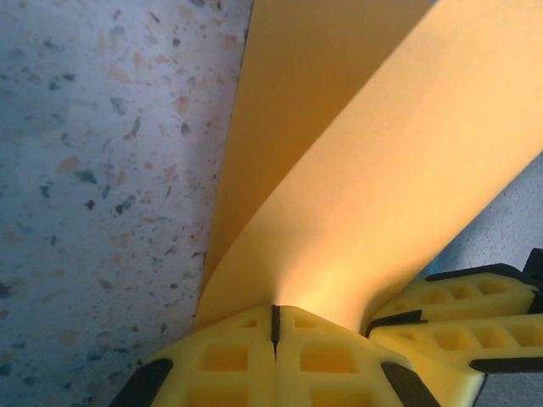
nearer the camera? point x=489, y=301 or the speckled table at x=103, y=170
speckled table at x=103, y=170
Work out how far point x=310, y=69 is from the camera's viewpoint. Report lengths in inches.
2.7
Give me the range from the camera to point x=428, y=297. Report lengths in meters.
0.140
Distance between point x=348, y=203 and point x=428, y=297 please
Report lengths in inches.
3.1
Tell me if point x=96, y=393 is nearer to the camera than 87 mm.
yes
